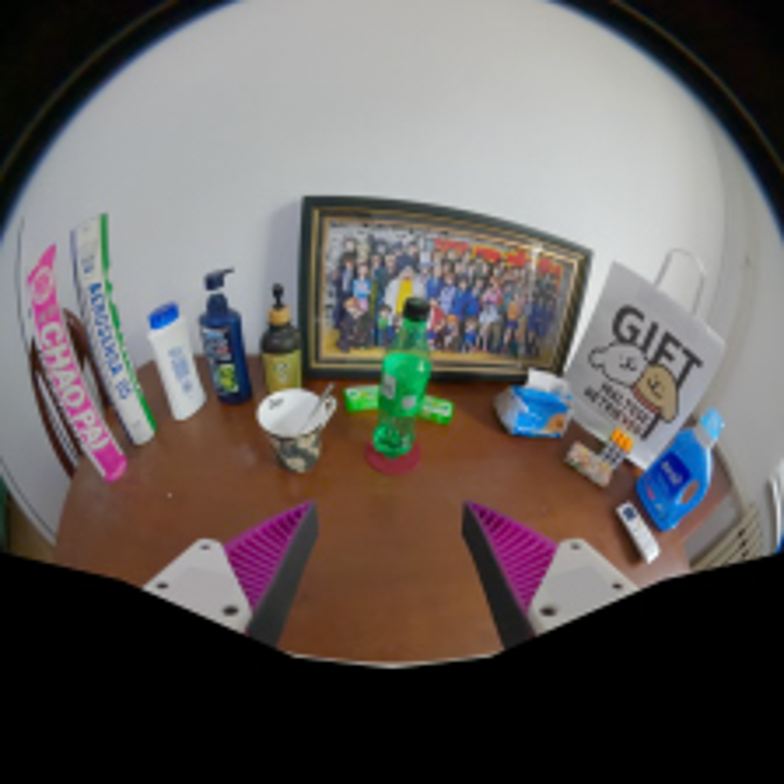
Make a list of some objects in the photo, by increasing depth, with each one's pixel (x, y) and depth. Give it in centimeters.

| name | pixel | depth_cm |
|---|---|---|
| green bottle | [407, 362] | 35.8 |
| white bottle | [169, 341] | 38.8 |
| dark blue pump bottle | [218, 323] | 41.7 |
| red round coaster | [393, 467] | 46.2 |
| green bottle | [281, 344] | 47.4 |
| blue tissue pack | [523, 411] | 52.2 |
| framed group photo | [505, 299] | 58.5 |

